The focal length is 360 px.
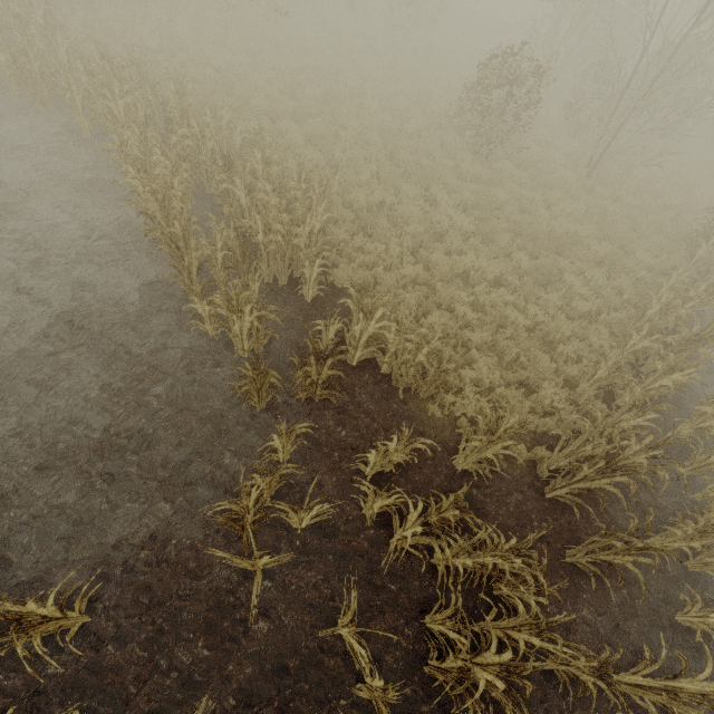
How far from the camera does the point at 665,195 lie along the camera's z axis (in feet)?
43.7

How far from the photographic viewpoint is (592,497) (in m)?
6.42

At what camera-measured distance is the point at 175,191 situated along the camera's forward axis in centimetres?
696

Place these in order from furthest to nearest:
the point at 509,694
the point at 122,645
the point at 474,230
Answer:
1. the point at 474,230
2. the point at 509,694
3. the point at 122,645

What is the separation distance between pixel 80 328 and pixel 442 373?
6.57m

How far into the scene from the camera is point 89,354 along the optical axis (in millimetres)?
6258

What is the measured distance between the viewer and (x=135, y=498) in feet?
16.8

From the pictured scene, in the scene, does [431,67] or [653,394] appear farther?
[431,67]

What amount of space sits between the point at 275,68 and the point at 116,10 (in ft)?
20.1

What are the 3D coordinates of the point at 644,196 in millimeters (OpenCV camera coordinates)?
(10178, -5672, 12648)

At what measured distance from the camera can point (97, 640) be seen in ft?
13.8

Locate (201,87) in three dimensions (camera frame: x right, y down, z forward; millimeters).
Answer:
(-5228, -9050, 11992)

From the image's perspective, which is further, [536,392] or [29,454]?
[536,392]

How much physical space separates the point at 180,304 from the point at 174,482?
360cm

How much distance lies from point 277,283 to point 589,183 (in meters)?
12.4

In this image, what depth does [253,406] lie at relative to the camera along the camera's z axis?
6230mm

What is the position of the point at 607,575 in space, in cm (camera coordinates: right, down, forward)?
(400, 348, 570)

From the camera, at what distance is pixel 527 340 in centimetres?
760

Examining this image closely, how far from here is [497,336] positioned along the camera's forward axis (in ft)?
26.2

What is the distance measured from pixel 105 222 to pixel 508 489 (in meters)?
10.1

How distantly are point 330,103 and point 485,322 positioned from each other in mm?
10213

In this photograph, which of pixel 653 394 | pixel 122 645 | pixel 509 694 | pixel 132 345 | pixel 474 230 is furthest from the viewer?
pixel 474 230

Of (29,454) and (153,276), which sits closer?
(29,454)
